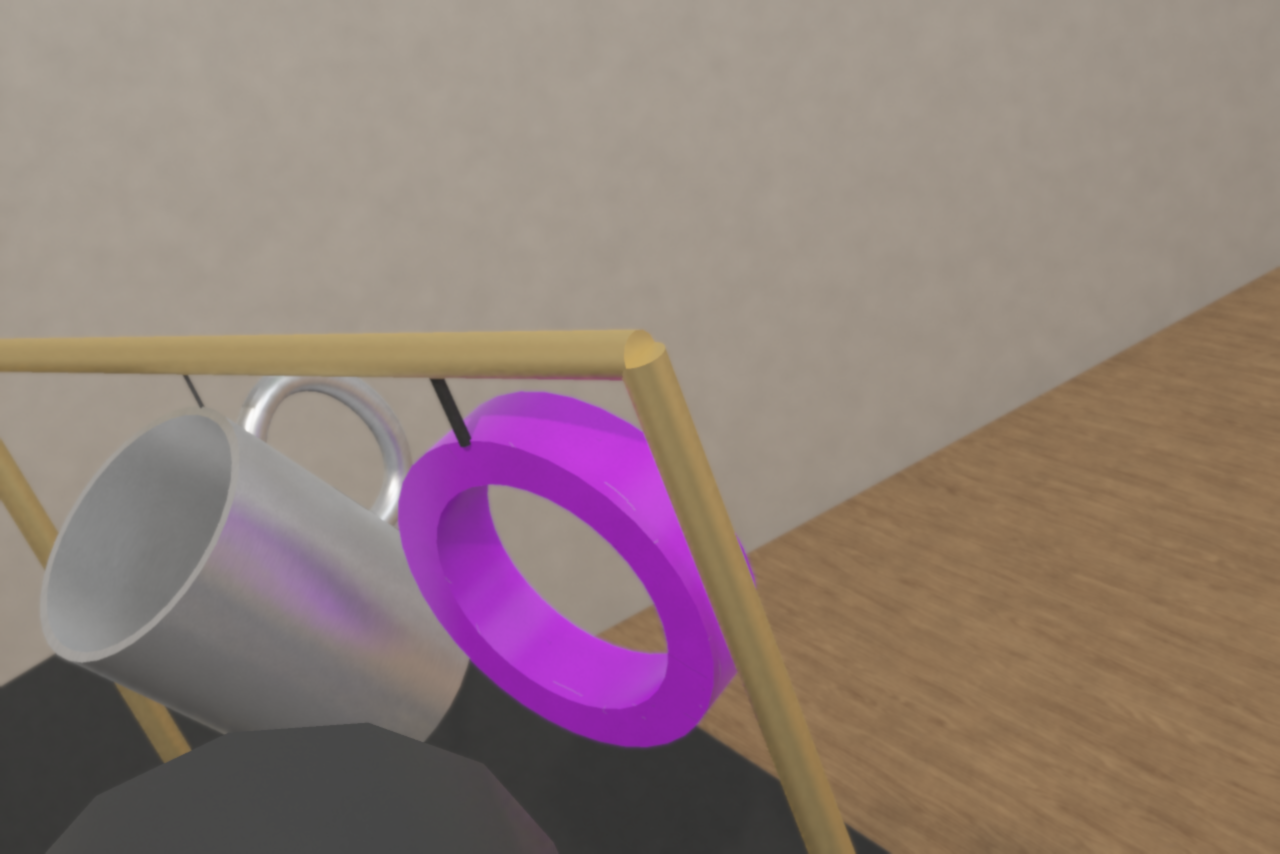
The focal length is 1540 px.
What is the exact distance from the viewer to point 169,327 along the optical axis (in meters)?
2.274

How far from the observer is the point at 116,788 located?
0.191m

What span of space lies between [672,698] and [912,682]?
1963 millimetres

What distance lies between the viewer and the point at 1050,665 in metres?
2.236

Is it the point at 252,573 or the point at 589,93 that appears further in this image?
the point at 589,93

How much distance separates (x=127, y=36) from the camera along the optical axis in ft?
6.988

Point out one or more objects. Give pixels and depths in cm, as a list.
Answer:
- mug (266, 582): 43.6 cm

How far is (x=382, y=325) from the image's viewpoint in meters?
2.392

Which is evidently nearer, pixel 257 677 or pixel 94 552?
pixel 257 677

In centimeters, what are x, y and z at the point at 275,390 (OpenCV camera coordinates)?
(-11.3, -1.1, 47.8)

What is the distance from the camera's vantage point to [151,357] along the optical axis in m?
0.454

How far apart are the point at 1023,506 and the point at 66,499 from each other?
153.3 centimetres

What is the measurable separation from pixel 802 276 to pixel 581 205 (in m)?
0.425

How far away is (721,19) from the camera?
95.96 inches

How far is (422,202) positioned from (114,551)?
191.3 centimetres

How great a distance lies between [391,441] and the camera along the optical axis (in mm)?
514

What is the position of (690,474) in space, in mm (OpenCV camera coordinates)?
(11, 11, 349)

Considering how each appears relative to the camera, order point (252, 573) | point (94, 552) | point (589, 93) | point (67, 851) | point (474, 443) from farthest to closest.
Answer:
point (589, 93) > point (94, 552) > point (252, 573) > point (474, 443) > point (67, 851)
